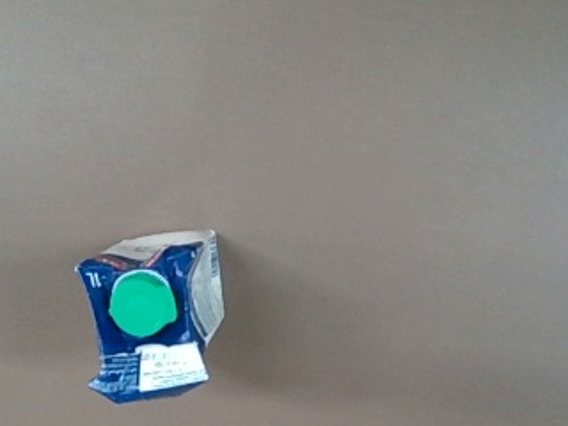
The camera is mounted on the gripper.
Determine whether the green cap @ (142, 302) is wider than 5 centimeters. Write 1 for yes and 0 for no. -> 0
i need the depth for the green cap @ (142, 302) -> Seen from the camera, the green cap @ (142, 302) lies at a depth of 34.9 centimeters.
